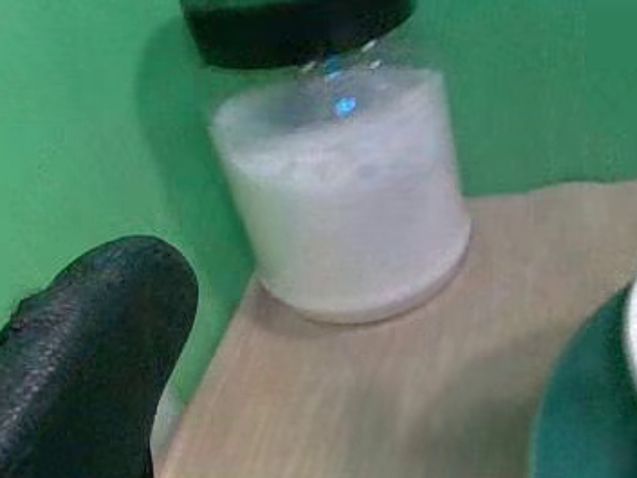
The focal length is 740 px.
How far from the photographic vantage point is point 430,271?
0.332 metres

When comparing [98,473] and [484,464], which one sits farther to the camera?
[484,464]

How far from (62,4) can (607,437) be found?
23.4 cm

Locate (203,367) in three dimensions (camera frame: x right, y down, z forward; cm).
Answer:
(-5.1, 5.7, 33.5)

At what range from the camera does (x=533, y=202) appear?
38.1cm

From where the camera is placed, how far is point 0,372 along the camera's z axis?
0.068 metres

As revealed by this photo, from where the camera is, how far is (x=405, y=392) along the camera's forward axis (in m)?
0.299

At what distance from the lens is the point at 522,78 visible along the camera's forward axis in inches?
14.02

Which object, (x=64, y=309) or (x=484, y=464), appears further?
(x=484, y=464)

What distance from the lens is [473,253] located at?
1.180ft

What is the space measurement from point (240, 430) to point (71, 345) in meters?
0.243

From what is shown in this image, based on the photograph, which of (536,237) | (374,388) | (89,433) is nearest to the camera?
(89,433)

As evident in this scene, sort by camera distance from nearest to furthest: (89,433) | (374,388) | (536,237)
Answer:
(89,433) → (374,388) → (536,237)

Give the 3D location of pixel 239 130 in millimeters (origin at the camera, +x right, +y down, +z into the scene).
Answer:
(-32, -43, 296)

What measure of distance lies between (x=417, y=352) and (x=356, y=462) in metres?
0.059

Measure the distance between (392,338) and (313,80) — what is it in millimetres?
120

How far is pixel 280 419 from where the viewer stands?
30.4 cm

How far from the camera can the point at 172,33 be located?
1.054 feet

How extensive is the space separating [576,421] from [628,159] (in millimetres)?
190

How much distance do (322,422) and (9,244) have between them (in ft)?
0.445

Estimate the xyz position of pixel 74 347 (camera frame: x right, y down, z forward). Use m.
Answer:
(-0.023, 0.010, 0.072)

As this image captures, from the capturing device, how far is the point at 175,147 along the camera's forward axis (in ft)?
1.049

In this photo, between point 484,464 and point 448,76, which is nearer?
point 484,464
